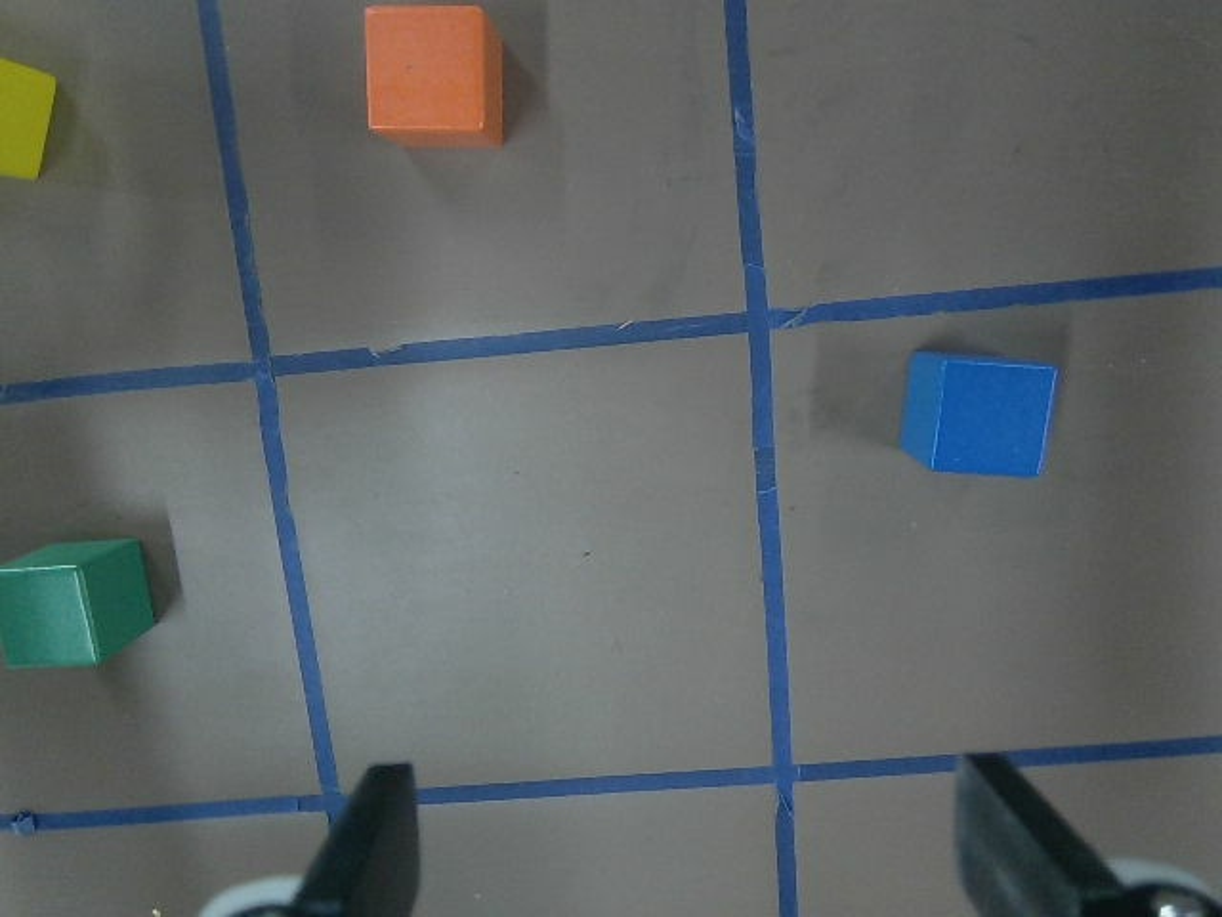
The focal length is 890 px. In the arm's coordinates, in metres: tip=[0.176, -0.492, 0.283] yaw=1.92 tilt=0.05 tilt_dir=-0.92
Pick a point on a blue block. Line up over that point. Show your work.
Blue block: pixel (978, 411)
Where the gripper would land: (665, 502)
Error right in the image: about 0.134 m
Error up in the image: about 0.047 m
Image right, in the arm's axes = (cos(yaw), sin(yaw)) = (cos(1.92), sin(1.92)) = (-0.342, 0.940)
Image up, in the arm's axes = (-sin(yaw), cos(yaw)) = (-0.940, -0.342)
Move = error right * image right + error up * image up = 0.134 * (-0.342, 0.940) + 0.047 * (-0.940, -0.342) = (-0.090, 0.110) m
New position = tip + move = (0.176, -0.492) + (-0.090, 0.110) = (0.086, -0.382) m
Length of the move = sqrt((-0.090)^2 + 0.110^2) = 0.142 m
Lined up already (within 0.02 m)? 0.142 >= 0.02, so no
